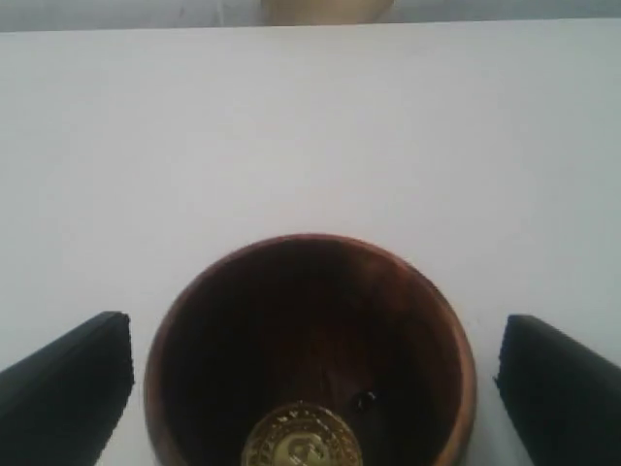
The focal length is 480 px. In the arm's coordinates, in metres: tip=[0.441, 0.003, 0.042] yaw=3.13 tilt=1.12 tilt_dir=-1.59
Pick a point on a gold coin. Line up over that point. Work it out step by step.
Gold coin: pixel (301, 434)
Spot straight below the gripper: (310, 409)
Error right in the image ≈ -0.003 m
Error up in the image ≈ -0.007 m
Image right, in the arm's axes = (cos(yaw), sin(yaw)) = (cos(3.13), sin(3.13)) = (-1.000, 0.012)
Image up, in the arm's axes = (-sin(yaw), cos(yaw)) = (-0.012, -1.000)
Move = error right × image right + error up × image up = -0.003 × (-1.000, 0.012) + (-0.007) × (-0.012, -1.000) = (0.003, 0.007) m
New position = tip + move = (0.441, 0.003) + (0.003, 0.007) = (0.444, 0.010) m
Distance to move = √(0.003² + 0.007²) = 0.008 m
Lined up already (within 0.02 m)? 0.008 < 0.02, so yes
